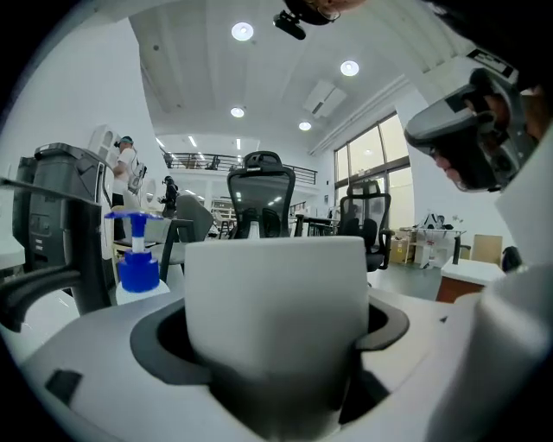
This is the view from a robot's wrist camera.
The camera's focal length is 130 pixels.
How far from the camera would you say the cup at <276, 306> is?
Options: 33 centimeters | 11 centimeters | 6 centimeters | 19 centimeters
Answer: 6 centimeters
Camera-wise, the surface at <251, 142> or the surface at <323, 290>, which is closer?
Options: the surface at <323, 290> | the surface at <251, 142>
Answer: the surface at <323, 290>
how far away is the surface at <249, 112> from the surface at <182, 181>
Options: 256 centimeters | 692 centimeters | 421 centimeters
Answer: 421 centimeters
